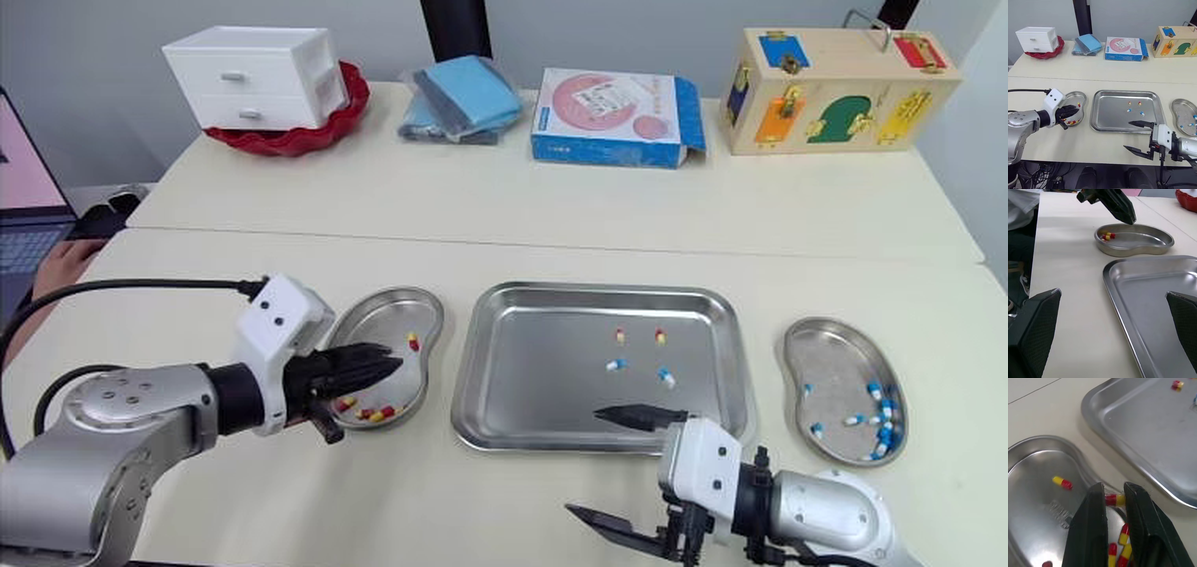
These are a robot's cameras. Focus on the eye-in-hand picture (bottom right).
point-to-point distance the red-yellow capsule seen at <1115, 499>–the surface at <1024, 531> ... 0.11 metres
foreground pick, the red-yellow capsule seen at <1115, 499> vs the surface at <1094, 498> ... the surface at <1094, 498>
relative depth the surface at <1049, 480> wrt the surface at <1024, 531> ... 0.02 metres
